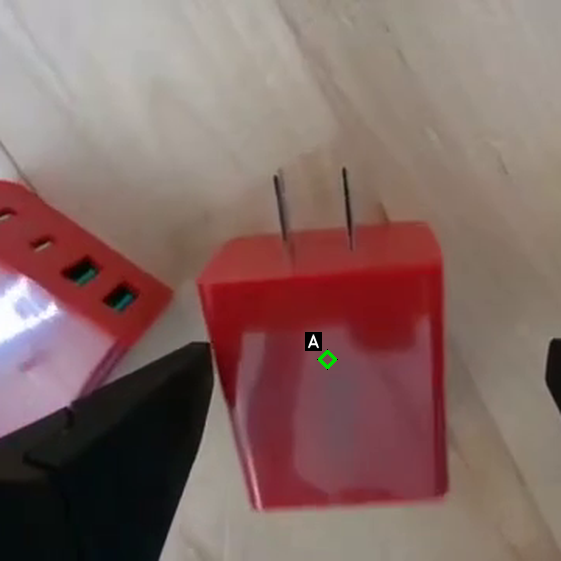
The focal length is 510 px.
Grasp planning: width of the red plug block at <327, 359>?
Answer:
0.043 metres
